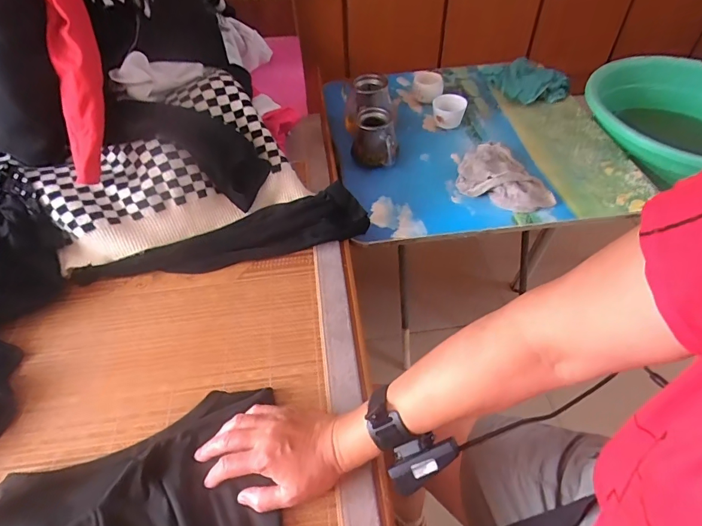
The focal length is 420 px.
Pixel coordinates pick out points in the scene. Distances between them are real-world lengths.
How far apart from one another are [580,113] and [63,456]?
1076 millimetres

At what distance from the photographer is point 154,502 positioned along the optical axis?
0.420 metres

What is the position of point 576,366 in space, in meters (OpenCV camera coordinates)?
(0.163, 0.075, 0.301)

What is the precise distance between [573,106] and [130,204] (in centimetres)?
91.2

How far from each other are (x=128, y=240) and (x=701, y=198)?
2.175ft

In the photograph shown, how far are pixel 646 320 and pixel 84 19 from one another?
75.5cm

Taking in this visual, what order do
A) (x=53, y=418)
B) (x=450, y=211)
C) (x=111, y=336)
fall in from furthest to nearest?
(x=450, y=211), (x=111, y=336), (x=53, y=418)

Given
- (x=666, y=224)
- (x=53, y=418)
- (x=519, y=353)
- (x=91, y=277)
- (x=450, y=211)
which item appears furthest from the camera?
(x=450, y=211)

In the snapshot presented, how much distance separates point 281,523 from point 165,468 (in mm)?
135

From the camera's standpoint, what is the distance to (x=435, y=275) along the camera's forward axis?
4.166 feet

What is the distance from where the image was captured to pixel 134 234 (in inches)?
25.04

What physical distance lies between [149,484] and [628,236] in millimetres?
479

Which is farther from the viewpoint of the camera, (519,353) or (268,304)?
(268,304)

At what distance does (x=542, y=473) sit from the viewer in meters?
0.475

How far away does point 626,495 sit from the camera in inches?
10.92

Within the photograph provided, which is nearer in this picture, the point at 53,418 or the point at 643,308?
the point at 643,308

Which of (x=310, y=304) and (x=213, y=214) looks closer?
(x=310, y=304)

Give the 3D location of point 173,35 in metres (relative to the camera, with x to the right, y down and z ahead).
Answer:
(-0.308, -0.395, 0.722)

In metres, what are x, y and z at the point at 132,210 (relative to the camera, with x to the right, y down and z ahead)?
(-0.337, -0.082, 0.642)

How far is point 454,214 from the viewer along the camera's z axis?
74.5 centimetres

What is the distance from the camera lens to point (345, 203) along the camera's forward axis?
0.673m

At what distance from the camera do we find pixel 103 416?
1.616 feet

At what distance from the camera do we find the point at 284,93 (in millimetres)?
1042
